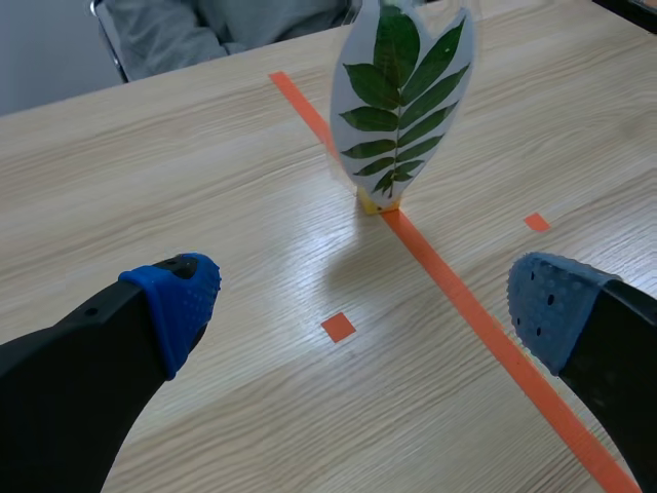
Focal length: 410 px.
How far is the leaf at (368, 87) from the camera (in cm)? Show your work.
Real span ≈ 1.9 cm
Opposite edges: (359, 95), (382, 75)
Span in the image = √((382 - 359)² + (95 - 75)²) = 30 px
Depth = focal length · real span / span in the image = 410 · 1.9 / 30 = 26.0 cm
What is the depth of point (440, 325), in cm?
31.9
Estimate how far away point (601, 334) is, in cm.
8.2
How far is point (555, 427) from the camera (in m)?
0.28
